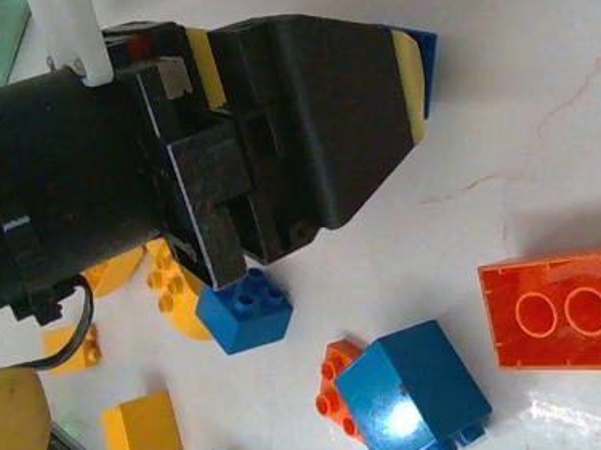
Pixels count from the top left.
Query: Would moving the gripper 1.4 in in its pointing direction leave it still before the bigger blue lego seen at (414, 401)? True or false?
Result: True
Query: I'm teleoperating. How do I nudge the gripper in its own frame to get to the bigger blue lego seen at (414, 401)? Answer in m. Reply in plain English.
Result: In the gripper's own frame, the offset from the fingertips to the bigger blue lego seen at (414, 401) is 0.019 m to the right, 0.084 m down and 0.081 m forward.
